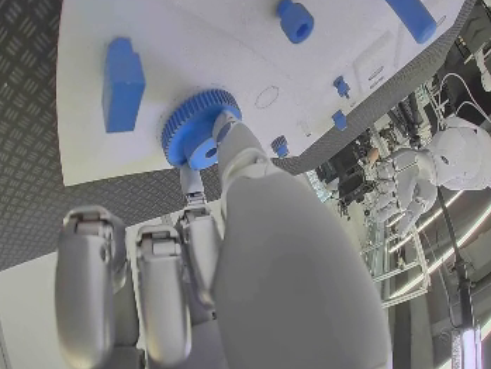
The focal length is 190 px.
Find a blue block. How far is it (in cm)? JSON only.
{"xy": [124, 78], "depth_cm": 5.0}
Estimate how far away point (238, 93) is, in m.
0.125
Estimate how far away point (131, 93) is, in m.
0.053
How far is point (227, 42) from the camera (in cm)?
8.5
